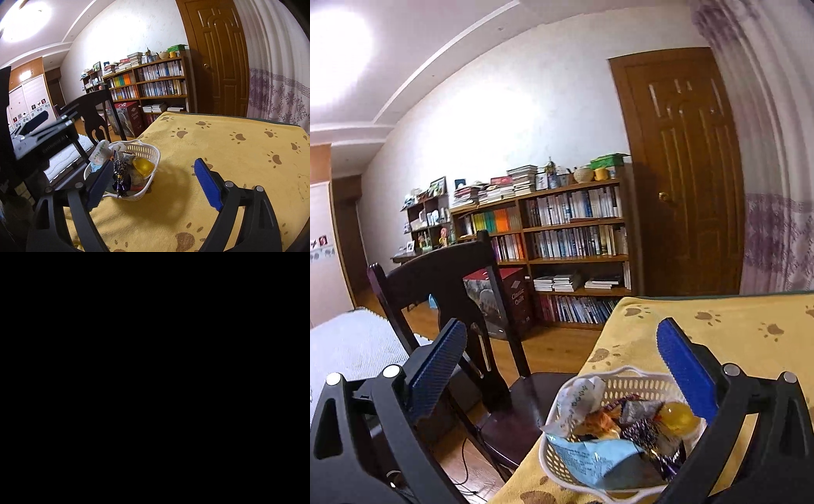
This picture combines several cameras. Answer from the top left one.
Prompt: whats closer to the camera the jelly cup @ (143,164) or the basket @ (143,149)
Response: the jelly cup

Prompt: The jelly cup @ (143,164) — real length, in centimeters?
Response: 4.8 cm

